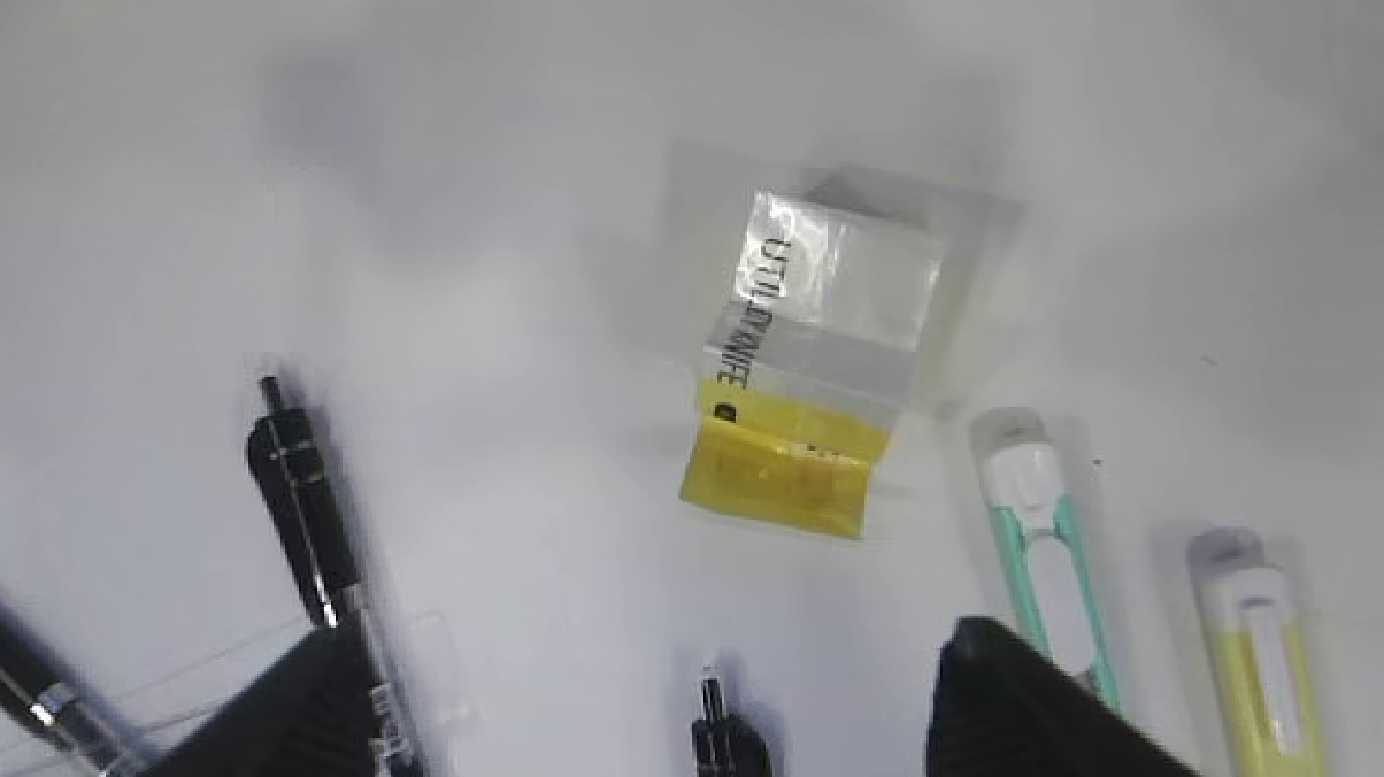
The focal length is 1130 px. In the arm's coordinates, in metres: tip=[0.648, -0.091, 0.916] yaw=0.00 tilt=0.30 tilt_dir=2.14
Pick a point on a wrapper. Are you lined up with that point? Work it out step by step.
Wrapper: pixel (808, 380)
Where the gripper would land: (725, 442)
Error right in the picture ≈ 0.017 m
Error up in the picture ≈ 0.017 m
Picture right, in the arm's axes = (cos(yaw), sin(yaw)) = (cos(0.00), sin(0.00)) = (1.000, 0.000)
Picture up, in the arm's axes = (-sin(yaw), cos(yaw)) = (0.000, 1.000)
Move = error right · picture right + error up · picture up = 0.017 · (1.000, 0.000) + 0.017 · (0.000, 1.000) = (0.017, 0.017) m
Target = tip + move = (0.648, -0.091) + (0.017, 0.017) = (0.665, -0.074) m
Distance to move = √(0.017² + 0.017²) = 0.024 m
Lined up (within 0.02 m)? 0.024 ≥ 0.02, so no
